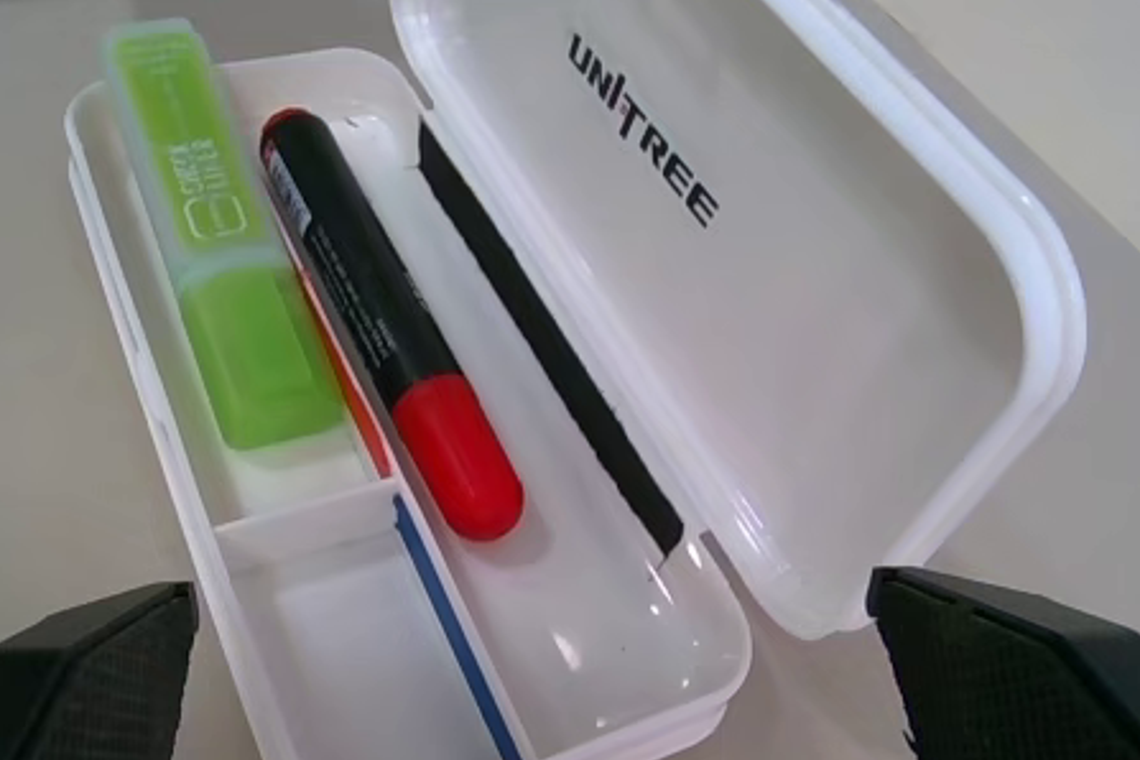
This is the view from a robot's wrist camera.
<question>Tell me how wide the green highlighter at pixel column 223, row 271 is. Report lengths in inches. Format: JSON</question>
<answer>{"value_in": 1.1}</answer>
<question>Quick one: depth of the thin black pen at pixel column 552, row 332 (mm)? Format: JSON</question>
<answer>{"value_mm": 226}</answer>
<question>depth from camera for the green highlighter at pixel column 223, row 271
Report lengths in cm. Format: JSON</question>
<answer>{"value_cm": 22.2}</answer>
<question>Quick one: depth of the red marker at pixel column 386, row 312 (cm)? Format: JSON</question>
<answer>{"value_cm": 22.1}</answer>
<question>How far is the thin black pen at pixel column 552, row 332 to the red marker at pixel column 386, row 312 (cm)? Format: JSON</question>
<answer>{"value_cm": 3.7}</answer>
